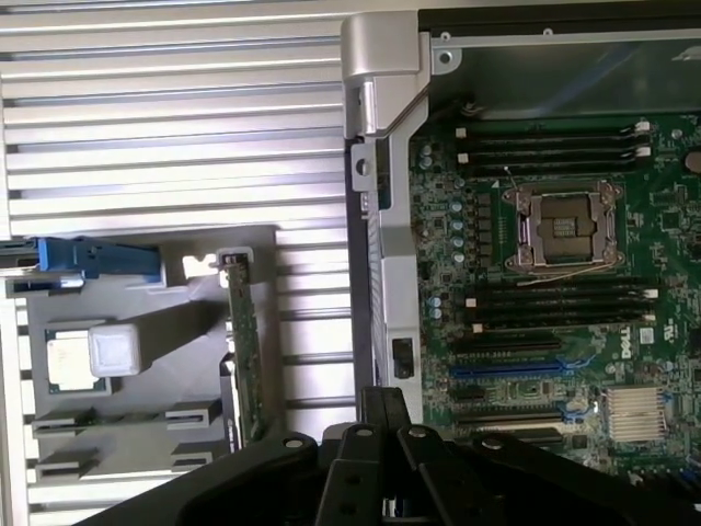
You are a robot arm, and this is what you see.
how much farther pixel (x=29, y=395) is than pixel (x=265, y=443): 27.2 cm
camera-to-gpu located at (x=242, y=340) distance: 31.4 cm
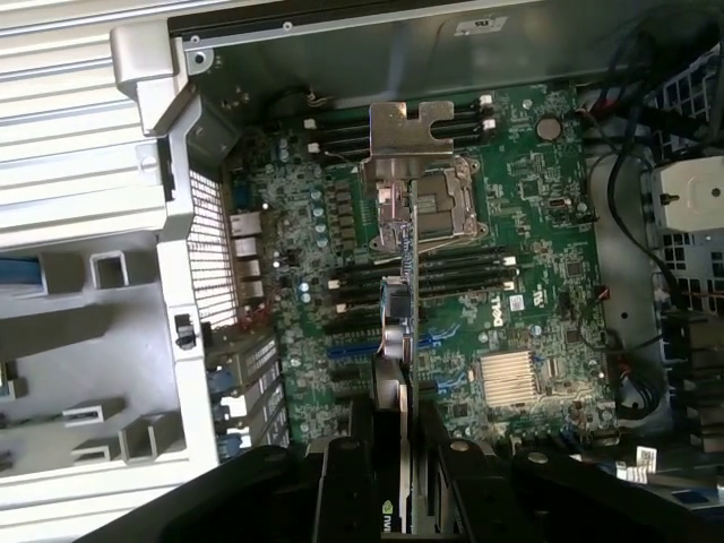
camera-to-pixel (x=44, y=333) distance: 33.5 cm
